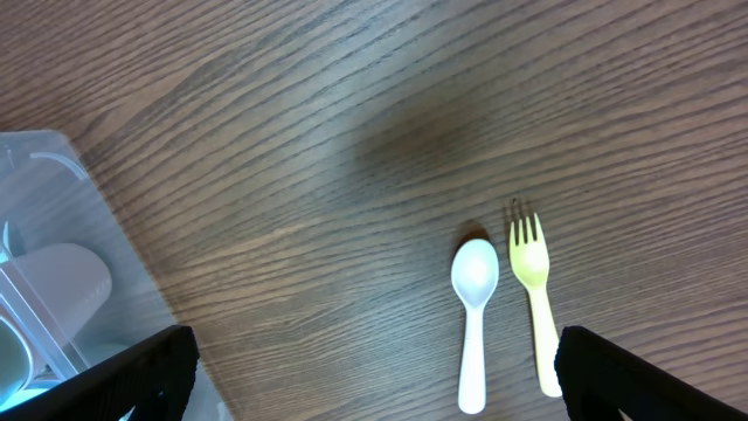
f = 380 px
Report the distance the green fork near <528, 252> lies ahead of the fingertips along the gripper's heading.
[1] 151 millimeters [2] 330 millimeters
[1]
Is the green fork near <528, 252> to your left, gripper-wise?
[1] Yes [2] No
[2]
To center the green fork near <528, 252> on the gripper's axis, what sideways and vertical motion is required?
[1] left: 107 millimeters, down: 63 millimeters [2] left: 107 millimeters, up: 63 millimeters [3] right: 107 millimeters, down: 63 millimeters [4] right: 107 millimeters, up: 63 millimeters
[3]
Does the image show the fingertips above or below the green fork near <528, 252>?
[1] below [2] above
[1]
